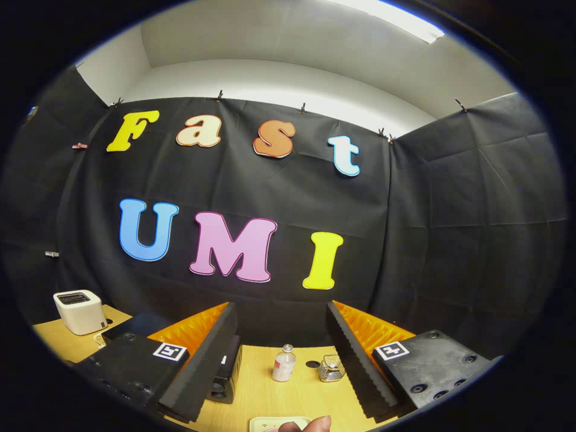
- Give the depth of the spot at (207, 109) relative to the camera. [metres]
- Roughly 0.750 metres.
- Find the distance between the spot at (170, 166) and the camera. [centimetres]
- Its depth is about 68.6 centimetres.
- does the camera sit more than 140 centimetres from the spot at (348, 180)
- no
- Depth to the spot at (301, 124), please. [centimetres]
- About 84.0 centimetres from the camera.
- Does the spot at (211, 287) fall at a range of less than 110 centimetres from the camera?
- yes
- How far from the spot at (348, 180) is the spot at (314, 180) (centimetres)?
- Best guess: 17.2 centimetres.
